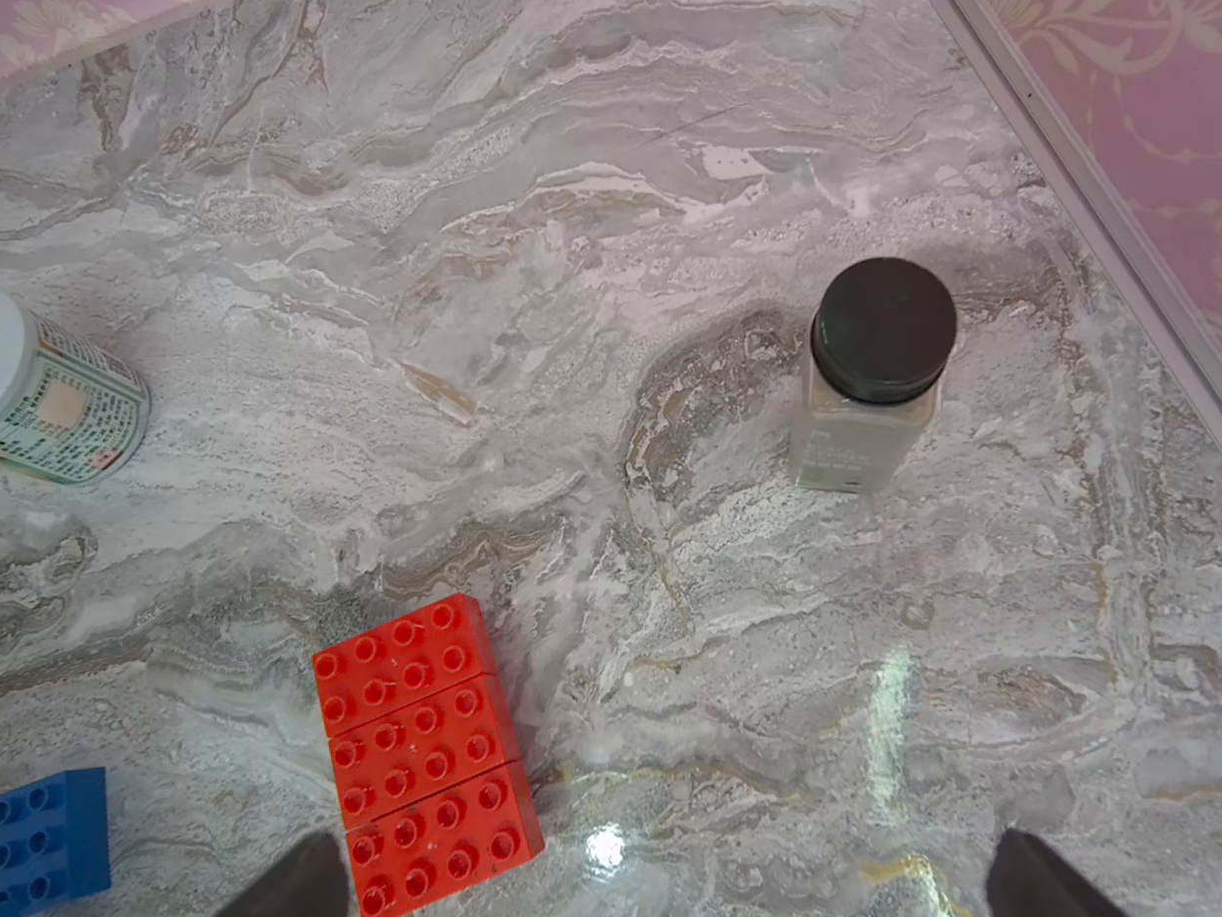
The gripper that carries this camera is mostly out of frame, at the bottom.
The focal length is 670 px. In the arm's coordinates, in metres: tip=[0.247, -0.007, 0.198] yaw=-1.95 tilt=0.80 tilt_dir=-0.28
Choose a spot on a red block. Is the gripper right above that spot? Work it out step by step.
Red block: pixel (453, 841)
Going straight down, the gripper lands at: (709, 789)
Error right in the image ≈ -0.092 m
Error up in the image ≈ -0.016 m
Image right, in the arm's axes = (cos(yaw), sin(yaw)) = (cos(-1.95), sin(-1.95)) = (-0.370, -0.929)
Image up, in the arm's axes = (-sin(yaw), cos(yaw)) = (0.929, -0.370)
Move = error right * image right + error up * image up = -0.092 * (-0.370, -0.929) + (-0.016) * (0.929, -0.370) = (0.019, 0.091) m
Goal = tip + move = (0.247, -0.007) + (0.019, 0.091) = (0.266, 0.084) m
Distance to move = sqrt(0.019^2 + 0.091^2) = 0.093 m
Lined up (within 0.02 m)? 0.093 >= 0.02, so no
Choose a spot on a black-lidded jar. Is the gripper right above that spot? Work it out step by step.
Black-lidded jar: pixel (888, 318)
Going straight down, the gripper lands at: (709, 789)
Error right in the image ≈ 0.060 m
Error up in the image ≈ 0.133 m
Image right, in the arm's axes = (cos(yaw), sin(yaw)) = (cos(-1.95), sin(-1.95)) = (-0.370, -0.929)
Image up, in the arm's axes = (-sin(yaw), cos(yaw)) = (0.929, -0.370)
Move = error right * image right + error up * image up = 0.060 * (-0.370, -0.929) + 0.133 * (0.929, -0.370) = (0.101, -0.105) m
Goal = tip + move = (0.247, -0.007) + (0.101, -0.105) = (0.348, -0.112) m
Distance to move = sqrt(0.101^2 + (-0.105)^2) = 0.146 m
Lined up (within 0.02 m)? 0.146 >= 0.02, so no
